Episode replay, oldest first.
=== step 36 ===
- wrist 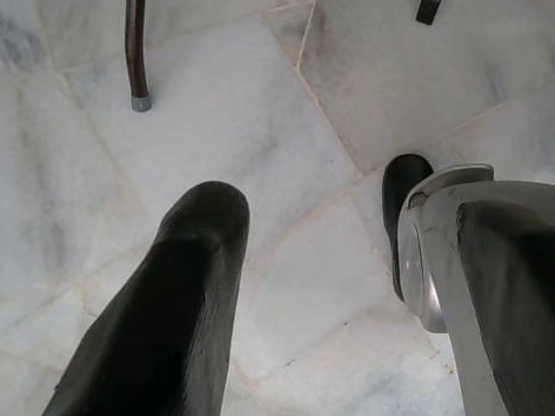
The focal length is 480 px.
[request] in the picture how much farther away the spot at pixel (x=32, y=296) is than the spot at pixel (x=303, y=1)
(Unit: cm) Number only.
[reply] 11.8
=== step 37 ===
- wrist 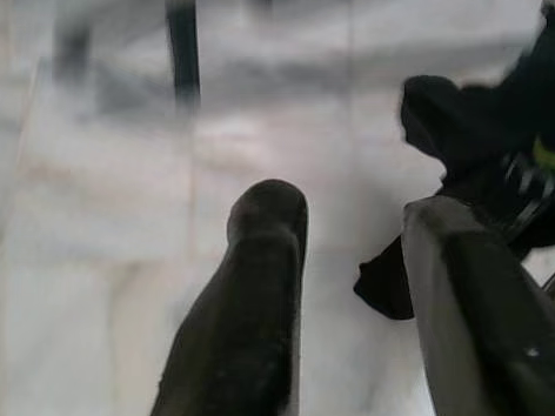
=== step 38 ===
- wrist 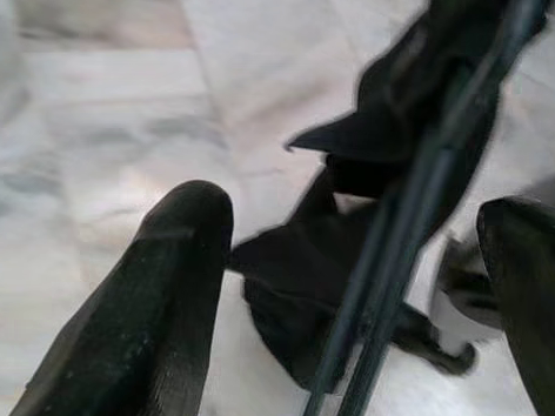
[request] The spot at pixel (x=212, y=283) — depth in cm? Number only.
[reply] 8.6
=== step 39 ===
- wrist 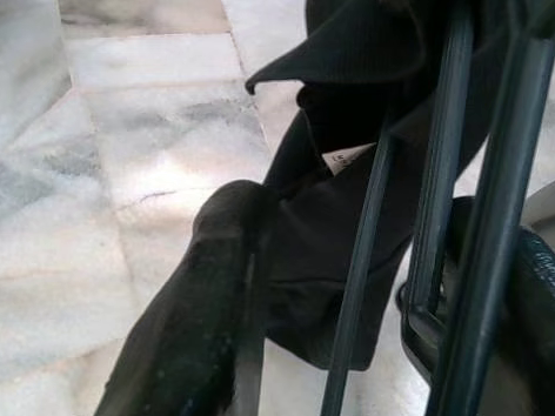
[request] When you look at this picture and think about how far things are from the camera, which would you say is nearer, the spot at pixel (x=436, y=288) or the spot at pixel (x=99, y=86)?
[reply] spot at pixel (x=436, y=288)
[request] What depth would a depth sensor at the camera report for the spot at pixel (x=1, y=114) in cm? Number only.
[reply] 85.7
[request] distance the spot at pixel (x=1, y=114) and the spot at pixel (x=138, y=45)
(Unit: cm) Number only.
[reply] 26.5
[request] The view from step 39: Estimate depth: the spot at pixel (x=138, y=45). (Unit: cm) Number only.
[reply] 91.8
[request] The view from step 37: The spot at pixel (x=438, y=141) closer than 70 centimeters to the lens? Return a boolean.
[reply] true
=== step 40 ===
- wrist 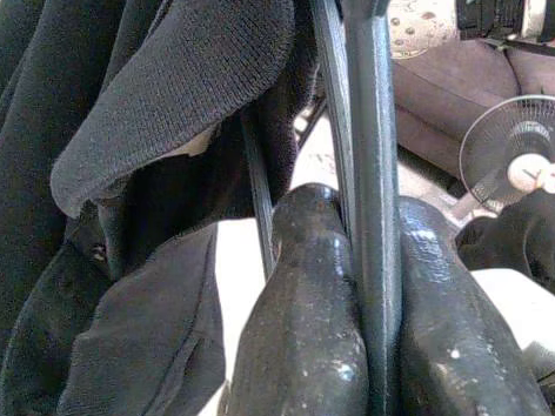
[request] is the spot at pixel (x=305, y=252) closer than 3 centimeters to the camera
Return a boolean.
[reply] false
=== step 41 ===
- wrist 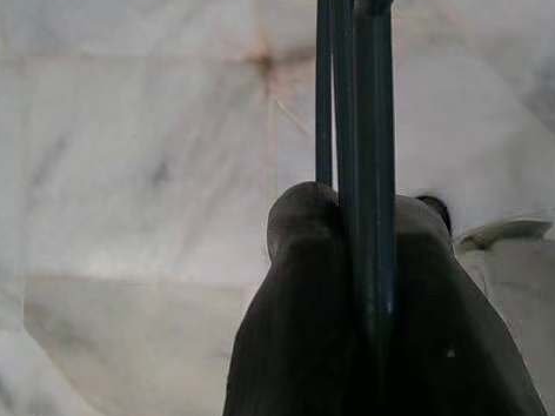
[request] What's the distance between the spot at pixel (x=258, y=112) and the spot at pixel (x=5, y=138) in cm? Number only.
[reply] 37.3
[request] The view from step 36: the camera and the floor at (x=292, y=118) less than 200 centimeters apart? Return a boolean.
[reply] true
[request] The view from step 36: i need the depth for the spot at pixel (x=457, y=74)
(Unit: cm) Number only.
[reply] 57.6
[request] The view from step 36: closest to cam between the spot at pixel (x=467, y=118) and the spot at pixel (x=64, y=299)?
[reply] spot at pixel (x=467, y=118)
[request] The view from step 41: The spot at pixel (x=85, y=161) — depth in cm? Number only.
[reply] 69.0
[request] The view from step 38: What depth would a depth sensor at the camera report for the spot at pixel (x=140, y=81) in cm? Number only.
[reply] 89.3
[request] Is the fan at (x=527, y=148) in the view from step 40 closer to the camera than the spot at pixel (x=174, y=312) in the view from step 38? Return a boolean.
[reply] false
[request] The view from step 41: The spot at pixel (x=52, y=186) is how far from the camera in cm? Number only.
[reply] 70.3
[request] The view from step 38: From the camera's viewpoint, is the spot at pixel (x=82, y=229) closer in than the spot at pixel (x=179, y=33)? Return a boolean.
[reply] true
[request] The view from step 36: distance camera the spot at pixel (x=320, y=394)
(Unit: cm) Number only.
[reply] 64.9
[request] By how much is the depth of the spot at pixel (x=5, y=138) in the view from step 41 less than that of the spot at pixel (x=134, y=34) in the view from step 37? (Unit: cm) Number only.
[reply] 14.1
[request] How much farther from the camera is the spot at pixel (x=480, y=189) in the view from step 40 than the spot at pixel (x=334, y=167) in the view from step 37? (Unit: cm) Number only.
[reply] 28.6
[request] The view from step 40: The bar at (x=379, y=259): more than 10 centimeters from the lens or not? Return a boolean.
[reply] false
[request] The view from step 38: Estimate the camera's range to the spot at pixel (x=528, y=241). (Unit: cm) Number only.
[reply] 7.8
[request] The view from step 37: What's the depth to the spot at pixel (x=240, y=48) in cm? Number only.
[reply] 85.3
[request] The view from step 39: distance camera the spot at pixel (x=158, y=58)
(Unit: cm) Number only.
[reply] 90.9
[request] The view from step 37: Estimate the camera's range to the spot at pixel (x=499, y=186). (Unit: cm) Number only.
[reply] 36.2
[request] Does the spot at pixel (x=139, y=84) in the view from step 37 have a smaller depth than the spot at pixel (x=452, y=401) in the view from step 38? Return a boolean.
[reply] false
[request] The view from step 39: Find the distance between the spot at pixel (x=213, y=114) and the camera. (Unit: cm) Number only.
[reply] 86.8
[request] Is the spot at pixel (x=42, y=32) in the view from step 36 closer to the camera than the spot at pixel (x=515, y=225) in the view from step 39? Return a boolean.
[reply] false
